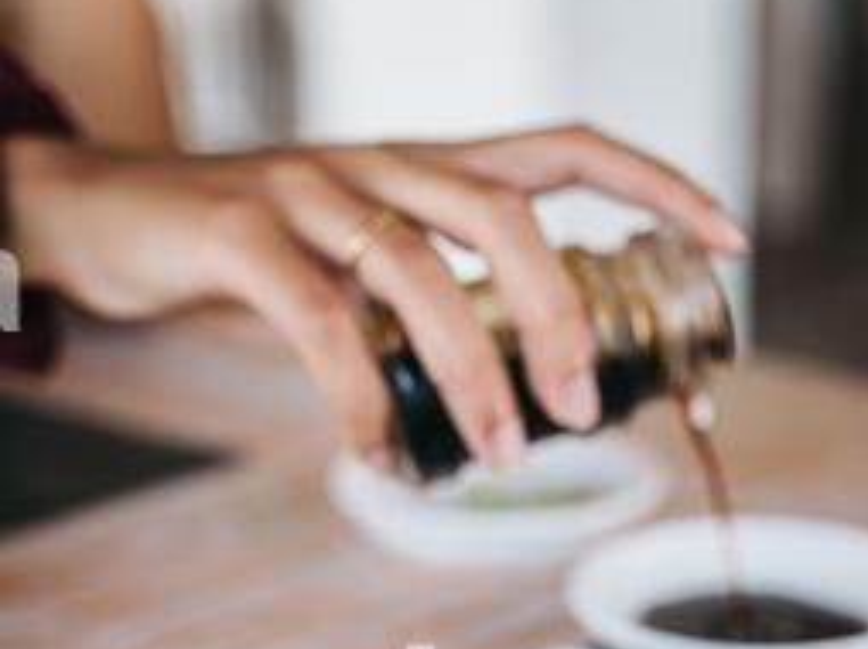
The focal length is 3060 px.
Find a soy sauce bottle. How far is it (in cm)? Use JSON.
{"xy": [627, 326], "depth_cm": 79.2}
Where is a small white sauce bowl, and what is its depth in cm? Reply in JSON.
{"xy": [763, 568], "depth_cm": 87.2}
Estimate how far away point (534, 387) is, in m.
0.79
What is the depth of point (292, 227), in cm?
83.6
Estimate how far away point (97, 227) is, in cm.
91.9
